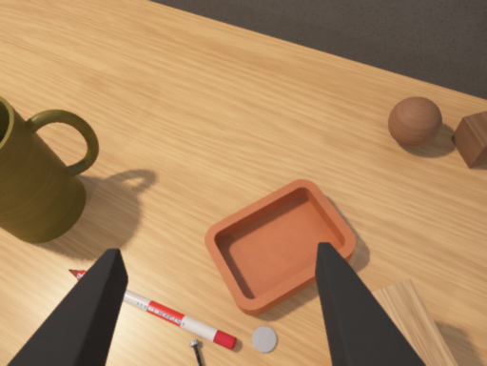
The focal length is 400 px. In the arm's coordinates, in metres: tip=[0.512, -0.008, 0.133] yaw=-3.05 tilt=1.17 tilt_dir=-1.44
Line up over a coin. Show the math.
Coin: pixel (263, 339)
Going straight down, the gripper lands at: (261, 344)
Offset right in the image ≈ 0.002 m
Offset up in the image ≈ 0.004 m
Image right, in the arm's axes = (cos(yaw), sin(yaw)) = (cos(-3.05), sin(-3.05)) = (-0.996, -0.091)
Image up, in the arm's axes = (-sin(yaw), cos(yaw)) = (0.091, -0.996)
Move = offset right × image right + offset up × image up = 0.002 × (-0.996, -0.091) + 0.004 × (0.091, -0.996) = (-0.002, -0.004) m
New position = tip + move = (0.512, -0.008) + (-0.002, -0.004) = (0.510, -0.012) m
Length of the move = √((-0.002)² + (-0.004)²) = 0.004 m
Lined up before moving (within 0.02 m)? 0.004 < 0.02, so yes
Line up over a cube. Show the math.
Cube: pixel (472, 139)
Going straight down, the gripper lands at: (261, 344)
Offset right in the image ≈ 0.179 m
Offset up in the image ≈ 0.145 m
Image right, in the arm's axes = (cos(yaw), sin(yaw)) = (cos(-3.05), sin(-3.05)) = (-0.996, -0.091)
Image up, in the arm's axes = (-sin(yaw), cos(yaw)) = (0.091, -0.996)
Move = offset right × image right + offset up × image up = 0.179 × (-0.996, -0.091) + 0.145 × (0.091, -0.996) = (-0.165, -0.161) m
New position = tip + move = (0.512, -0.008) + (-0.165, -0.161) = (0.347, -0.169) m
Length of the move = √((-0.165)² + (-0.161)²) = 0.231 m
Lined up before moving (within 0.02 m)? 0.231 ≥ 0.02, so no
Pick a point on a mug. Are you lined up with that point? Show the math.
Mug: pixel (40, 175)
Going straight down, the gripper lands at: (261, 344)
Offset right in the image ≈ -0.156 m
Offset up in the image ≈ 0.115 m
Image right, in the arm's axes = (cos(yaw), sin(yaw)) = (cos(-3.05), sin(-3.05)) = (-0.996, -0.091)
Image up, in the arm's axes = (-sin(yaw), cos(yaw)) = (0.091, -0.996)
Move = offset right × image right + offset up × image up = -0.156 × (-0.996, -0.091) + 0.115 × (0.091, -0.996) = (0.166, -0.100) m
New position = tip + move = (0.512, -0.008) + (0.166, -0.100) = (0.678, -0.108) m
Length of the move = √(0.166² + (-0.100)²) = 0.194 m
Lined up (within 0.02 m)? 0.194 ≥ 0.02, so no
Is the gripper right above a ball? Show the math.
Ball: pixel (415, 121)
Going straight down, the gripper lands at: (261, 344)
Offset right in the image ≈ 0.134 m
Offset up in the image ≈ 0.158 m
Image right, in the arm's axes = (cos(yaw), sin(yaw)) = (cos(-3.05), sin(-3.05)) = (-0.996, -0.091)
Image up, in the arm's axes = (-sin(yaw), cos(yaw)) = (0.091, -0.996)
Move = offset right × image right + offset up × image up = 0.134 × (-0.996, -0.091) + 0.158 × (0.091, -0.996) = (-0.119, -0.170) m
New position = tip + move = (0.512, -0.008) + (-0.119, -0.170) = (0.393, -0.178) m
Length of the move = √((-0.119)² + (-0.170)²) = 0.208 m
Lined up (within 0.02 m)? 0.208 ≥ 0.02, so no
